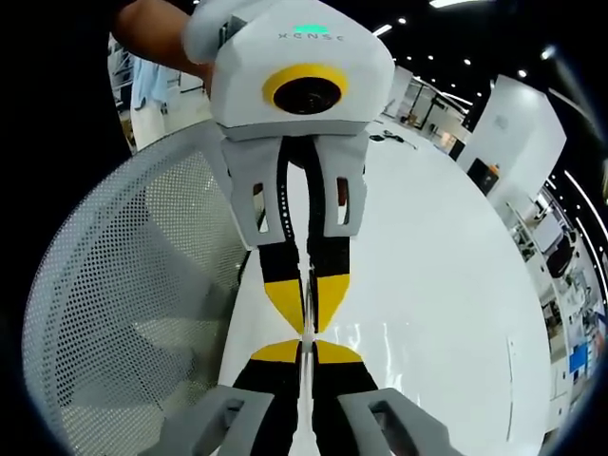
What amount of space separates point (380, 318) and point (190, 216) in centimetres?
26.9

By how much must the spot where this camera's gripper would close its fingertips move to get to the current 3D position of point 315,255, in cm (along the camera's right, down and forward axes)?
(-0.4, -4.9, 0.0)

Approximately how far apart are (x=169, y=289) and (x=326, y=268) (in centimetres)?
15.9

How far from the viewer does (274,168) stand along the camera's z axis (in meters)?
0.111

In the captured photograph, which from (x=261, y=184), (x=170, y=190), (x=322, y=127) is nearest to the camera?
(x=322, y=127)

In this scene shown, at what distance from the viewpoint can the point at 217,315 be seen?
0.681 feet

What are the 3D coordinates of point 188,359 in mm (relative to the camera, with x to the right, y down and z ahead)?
(-122, 120, 159)

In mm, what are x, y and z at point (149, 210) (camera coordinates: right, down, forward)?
(-152, -34, 151)

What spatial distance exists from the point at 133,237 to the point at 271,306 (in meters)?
0.167

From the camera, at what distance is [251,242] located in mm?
124

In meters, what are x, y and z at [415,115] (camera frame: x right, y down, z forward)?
(3.524, -4.134, 4.680)

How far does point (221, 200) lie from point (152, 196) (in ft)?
0.329

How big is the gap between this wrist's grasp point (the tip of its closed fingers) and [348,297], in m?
0.134

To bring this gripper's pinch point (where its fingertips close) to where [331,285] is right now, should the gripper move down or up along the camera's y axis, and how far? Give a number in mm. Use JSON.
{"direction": "up", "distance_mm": 28}

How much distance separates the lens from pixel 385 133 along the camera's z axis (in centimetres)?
86.2

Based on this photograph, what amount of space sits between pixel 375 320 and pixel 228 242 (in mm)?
218

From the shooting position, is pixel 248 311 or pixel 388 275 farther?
pixel 388 275

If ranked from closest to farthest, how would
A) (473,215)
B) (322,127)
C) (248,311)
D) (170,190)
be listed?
(322,127)
(170,190)
(248,311)
(473,215)

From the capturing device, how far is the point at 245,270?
0.245 m

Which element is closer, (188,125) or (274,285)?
(274,285)

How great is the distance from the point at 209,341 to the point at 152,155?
0.208 m

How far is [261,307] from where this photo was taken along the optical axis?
0.219 metres

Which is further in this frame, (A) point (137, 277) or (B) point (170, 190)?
(B) point (170, 190)

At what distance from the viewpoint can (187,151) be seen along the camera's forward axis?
0.608ft

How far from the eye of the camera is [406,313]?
0.255m

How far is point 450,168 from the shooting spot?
3.141 ft

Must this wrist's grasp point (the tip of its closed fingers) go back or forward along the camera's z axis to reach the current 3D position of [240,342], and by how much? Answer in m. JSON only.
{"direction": "forward", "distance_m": 0.060}
